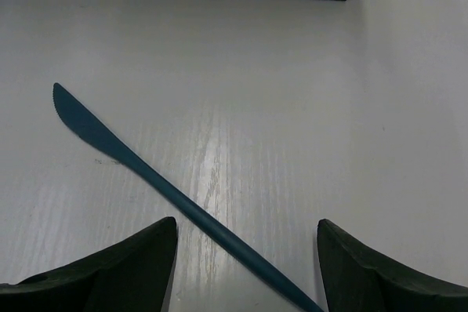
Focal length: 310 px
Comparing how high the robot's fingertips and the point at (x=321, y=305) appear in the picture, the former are higher.
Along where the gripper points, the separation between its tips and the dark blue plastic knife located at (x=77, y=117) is 0.048 m.
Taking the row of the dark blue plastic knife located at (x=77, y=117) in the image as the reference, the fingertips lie below it.
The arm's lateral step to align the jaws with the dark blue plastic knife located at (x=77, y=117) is 0.089 m to the left.
